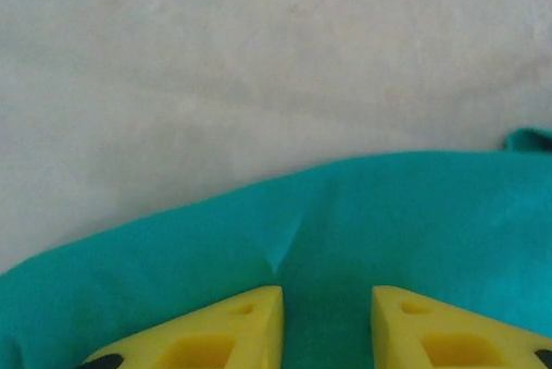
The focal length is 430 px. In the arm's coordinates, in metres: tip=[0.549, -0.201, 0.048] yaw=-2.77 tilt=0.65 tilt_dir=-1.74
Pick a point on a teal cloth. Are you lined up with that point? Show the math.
Teal cloth: pixel (472, 211)
Going straight down, the gripper lands at: (320, 303)
Offset right in the picture ≈ 0.042 m
Offset up in the picture ≈ 0.020 m
Picture right, in the arm's axes = (cos(yaw), sin(yaw)) = (cos(-2.77), sin(-2.77)) = (-0.932, -0.363)
Picture up, in the arm's axes = (-sin(yaw), cos(yaw)) = (0.363, -0.932)
Move = offset right × picture right + offset up × picture up = 0.042 × (-0.932, -0.363) + 0.020 × (0.363, -0.932) = (-0.032, -0.034) m
Goal = tip + move = (0.549, -0.201) + (-0.032, -0.034) = (0.517, -0.235) m
Distance to move = √((-0.032)² + (-0.034)²) = 0.047 m
Lined up (within 0.02 m)? 0.047 ≥ 0.02, so no
